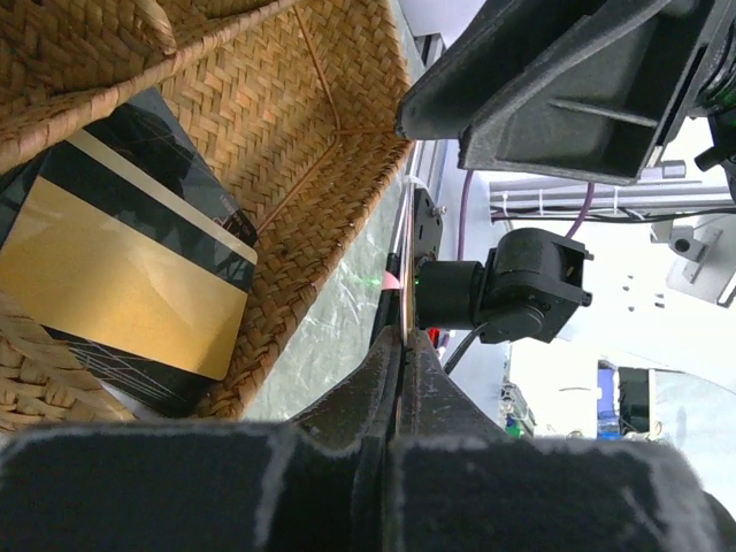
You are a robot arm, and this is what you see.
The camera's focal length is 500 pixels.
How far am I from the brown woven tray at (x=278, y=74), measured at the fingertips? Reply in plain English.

The Euclidean distance from the gripper fingertips to the brown woven tray at (x=278, y=74) is 204 millimetres.

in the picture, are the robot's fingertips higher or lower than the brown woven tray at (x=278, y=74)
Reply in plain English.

The robot's fingertips are lower in the picture.

